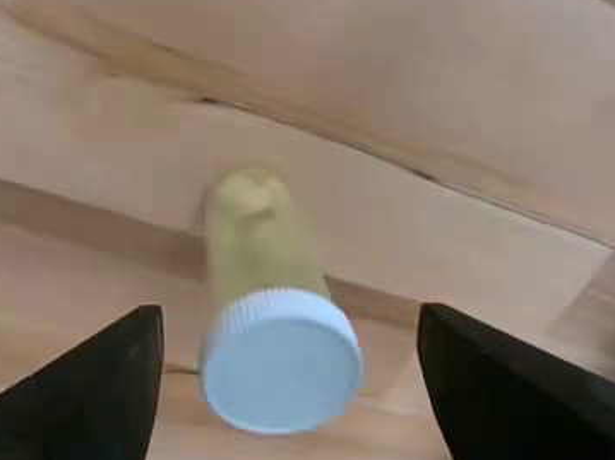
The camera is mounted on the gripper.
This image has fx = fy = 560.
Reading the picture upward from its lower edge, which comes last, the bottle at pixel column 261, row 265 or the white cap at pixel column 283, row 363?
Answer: the bottle
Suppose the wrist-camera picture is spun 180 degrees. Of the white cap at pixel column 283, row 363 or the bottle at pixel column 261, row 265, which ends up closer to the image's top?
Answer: the white cap
